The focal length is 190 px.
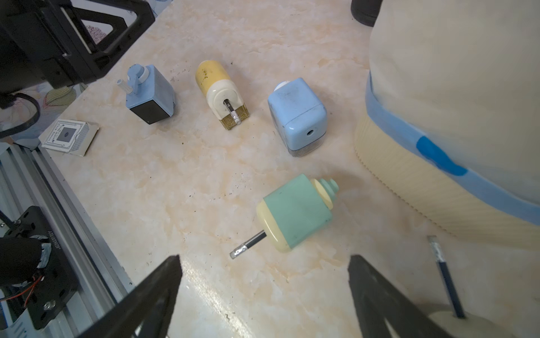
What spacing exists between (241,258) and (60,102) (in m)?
0.61

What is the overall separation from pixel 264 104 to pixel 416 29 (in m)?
0.24

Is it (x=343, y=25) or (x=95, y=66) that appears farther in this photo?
(x=343, y=25)

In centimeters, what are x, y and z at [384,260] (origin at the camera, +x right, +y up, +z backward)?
(14.1, -10.7, -22.0)

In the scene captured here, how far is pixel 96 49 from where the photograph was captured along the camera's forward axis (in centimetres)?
15.6

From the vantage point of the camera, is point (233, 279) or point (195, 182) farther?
point (195, 182)

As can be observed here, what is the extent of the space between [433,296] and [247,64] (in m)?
0.42

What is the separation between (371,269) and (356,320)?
0.597 ft

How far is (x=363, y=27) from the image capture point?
351 millimetres

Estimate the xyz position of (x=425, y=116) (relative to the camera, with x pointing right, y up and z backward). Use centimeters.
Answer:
(11.2, 2.9, -13.1)

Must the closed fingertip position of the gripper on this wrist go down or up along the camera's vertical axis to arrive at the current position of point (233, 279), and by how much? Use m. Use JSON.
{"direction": "down", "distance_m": 0.092}

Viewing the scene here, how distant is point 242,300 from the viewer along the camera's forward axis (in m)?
0.24

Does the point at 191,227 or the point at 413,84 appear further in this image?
the point at 191,227

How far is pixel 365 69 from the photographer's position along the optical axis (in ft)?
1.04

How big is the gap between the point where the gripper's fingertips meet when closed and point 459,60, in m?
0.14

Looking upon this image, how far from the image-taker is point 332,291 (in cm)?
22.0

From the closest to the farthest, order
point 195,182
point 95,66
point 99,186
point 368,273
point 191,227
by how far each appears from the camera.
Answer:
point 368,273 → point 95,66 → point 191,227 → point 195,182 → point 99,186

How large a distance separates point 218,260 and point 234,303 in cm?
5.2

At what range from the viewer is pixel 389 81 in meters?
0.14

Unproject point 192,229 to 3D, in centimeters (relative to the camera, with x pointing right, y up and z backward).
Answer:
(-10.7, -9.4, -28.3)

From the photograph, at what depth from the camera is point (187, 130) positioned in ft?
1.15

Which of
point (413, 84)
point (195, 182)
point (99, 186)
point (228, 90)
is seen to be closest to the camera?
point (413, 84)

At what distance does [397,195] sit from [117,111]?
53.8 cm

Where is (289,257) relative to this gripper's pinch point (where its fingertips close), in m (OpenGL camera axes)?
(0.032, -0.064, -0.147)

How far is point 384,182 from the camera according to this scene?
0.24 metres

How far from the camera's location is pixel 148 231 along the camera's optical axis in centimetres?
29.6

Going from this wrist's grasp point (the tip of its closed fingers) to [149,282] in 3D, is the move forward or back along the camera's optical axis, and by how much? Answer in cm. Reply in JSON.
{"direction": "back", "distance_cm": 2.1}
